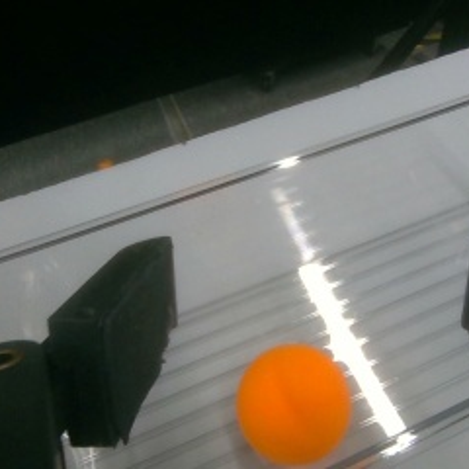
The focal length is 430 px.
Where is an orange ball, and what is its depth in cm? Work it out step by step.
Position in the image: (294, 391)
Opposite edges: (237, 404), (350, 404)
Size in pixels = 350 − 237 = 113 px
Real size ≈ 4.0 cm
Distance from the camera = focal length × real size / size in pixels = 430 × 4.0 / 113 = 15.2 cm
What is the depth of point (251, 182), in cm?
15.2
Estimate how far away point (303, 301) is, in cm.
19.7
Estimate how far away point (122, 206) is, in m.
0.24
